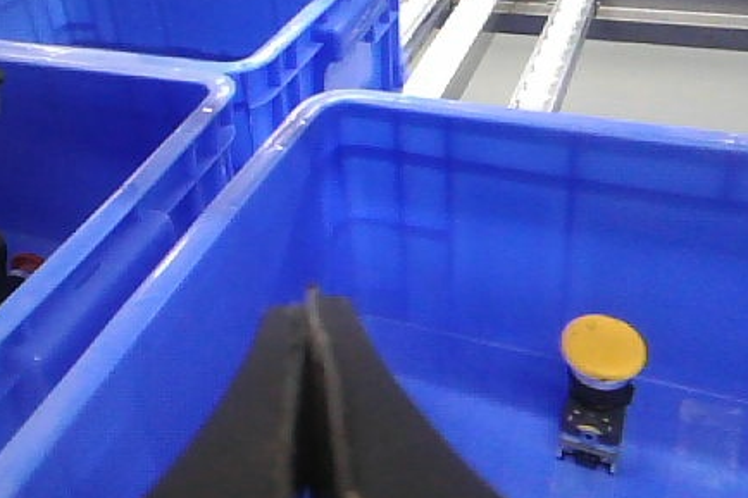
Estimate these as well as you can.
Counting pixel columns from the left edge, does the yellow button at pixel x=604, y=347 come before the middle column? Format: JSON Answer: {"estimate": "no"}
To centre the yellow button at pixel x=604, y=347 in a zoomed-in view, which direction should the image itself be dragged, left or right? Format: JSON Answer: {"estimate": "left"}
